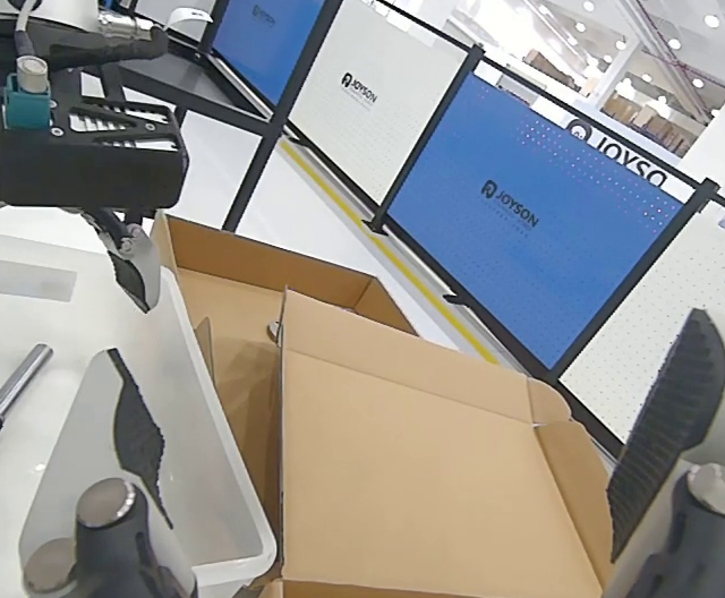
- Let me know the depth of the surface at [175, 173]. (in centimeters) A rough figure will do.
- 24 cm.
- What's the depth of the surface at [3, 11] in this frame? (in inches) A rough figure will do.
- Looks like 10 in.
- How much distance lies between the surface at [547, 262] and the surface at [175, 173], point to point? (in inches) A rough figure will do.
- Somewhere around 96 in.
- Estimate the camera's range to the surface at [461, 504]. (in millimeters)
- 422 mm.
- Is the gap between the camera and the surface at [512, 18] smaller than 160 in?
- no
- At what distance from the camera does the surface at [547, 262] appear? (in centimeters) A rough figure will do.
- 249 cm from the camera.
